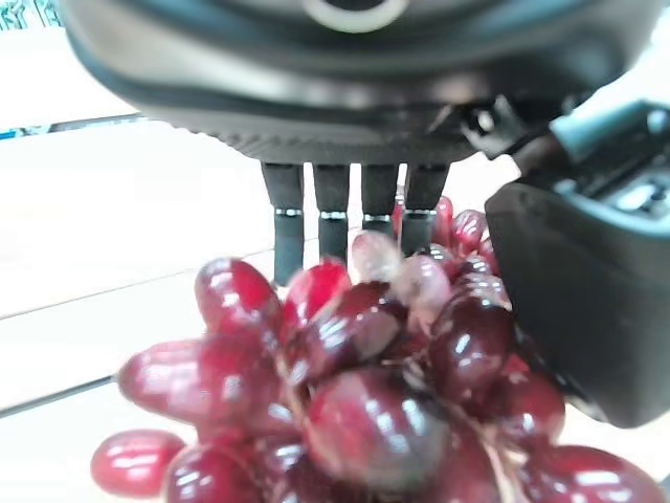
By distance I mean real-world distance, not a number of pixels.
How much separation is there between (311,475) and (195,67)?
0.077m

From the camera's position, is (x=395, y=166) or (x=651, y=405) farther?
(x=395, y=166)

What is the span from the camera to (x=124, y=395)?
0.241ft

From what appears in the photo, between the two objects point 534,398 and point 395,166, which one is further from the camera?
point 395,166

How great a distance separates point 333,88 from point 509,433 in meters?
0.079

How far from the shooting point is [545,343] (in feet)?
0.234

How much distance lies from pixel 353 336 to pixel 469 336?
27 millimetres

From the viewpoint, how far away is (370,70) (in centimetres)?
4.7

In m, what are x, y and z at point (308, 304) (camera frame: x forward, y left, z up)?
(0.085, 0.011, -0.011)

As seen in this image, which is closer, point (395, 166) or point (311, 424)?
point (311, 424)

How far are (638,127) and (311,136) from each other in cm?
5.8

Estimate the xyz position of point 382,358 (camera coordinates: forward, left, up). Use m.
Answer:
(0.075, -0.008, -0.023)

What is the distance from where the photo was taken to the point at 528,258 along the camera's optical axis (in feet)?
0.214

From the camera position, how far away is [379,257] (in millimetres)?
98

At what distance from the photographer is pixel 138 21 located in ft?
0.140

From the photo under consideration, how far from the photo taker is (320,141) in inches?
2.72

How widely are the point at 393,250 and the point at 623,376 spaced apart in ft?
0.203

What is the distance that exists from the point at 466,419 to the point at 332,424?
32 millimetres

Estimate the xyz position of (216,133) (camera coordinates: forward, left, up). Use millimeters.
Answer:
(66, 28, 27)

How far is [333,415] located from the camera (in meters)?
0.064

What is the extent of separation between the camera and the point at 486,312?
0.254 ft
